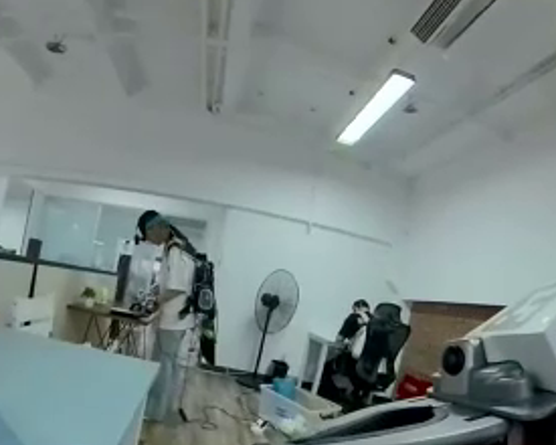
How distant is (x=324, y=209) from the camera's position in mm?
4266

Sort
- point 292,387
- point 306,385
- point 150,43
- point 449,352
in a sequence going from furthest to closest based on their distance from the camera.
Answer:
point 306,385 → point 150,43 → point 292,387 → point 449,352

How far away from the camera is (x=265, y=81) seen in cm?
365.5

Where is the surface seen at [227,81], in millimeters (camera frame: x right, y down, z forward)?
(-509, -1653, 3567)

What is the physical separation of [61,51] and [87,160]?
1.637 m

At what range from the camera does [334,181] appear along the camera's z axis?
440.6 cm

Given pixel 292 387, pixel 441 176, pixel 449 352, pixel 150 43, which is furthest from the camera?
pixel 441 176

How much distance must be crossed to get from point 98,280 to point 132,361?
5.784 feet

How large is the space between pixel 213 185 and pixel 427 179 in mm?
2885

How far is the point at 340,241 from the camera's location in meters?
4.255

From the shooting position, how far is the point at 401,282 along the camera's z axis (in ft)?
14.233

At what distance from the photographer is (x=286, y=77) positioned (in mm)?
3529

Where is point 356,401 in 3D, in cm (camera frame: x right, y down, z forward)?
(97.8, 189.1, 311.4)

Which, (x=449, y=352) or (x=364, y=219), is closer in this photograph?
(x=449, y=352)

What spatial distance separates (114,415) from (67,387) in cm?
15.4

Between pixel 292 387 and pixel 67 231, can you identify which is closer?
pixel 292 387

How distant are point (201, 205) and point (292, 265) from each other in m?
1.410

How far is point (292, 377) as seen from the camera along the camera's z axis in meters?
3.616

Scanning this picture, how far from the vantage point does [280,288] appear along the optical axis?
370.5 cm

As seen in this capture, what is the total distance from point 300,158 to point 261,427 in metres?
3.331

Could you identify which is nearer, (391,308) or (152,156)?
(391,308)

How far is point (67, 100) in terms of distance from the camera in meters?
3.643

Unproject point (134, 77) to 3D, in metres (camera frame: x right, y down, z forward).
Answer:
(-1.705, -1.969, 3.647)
